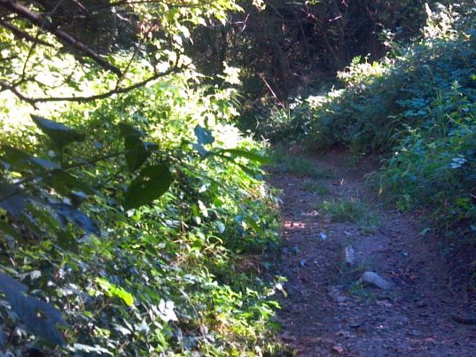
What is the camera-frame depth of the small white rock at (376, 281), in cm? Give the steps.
Opposite edges: (361, 274), (392, 287)
Real size parallel to the image plane: about 35.0 cm
Size in the image = sqrt((392 - 361)^2 + (287 - 274)^2) = 34 px
Focal length: about 740 px
Distance from the camera = focal length * real size / size in the image = 740 * 35.0 / 34 = 761.8 cm
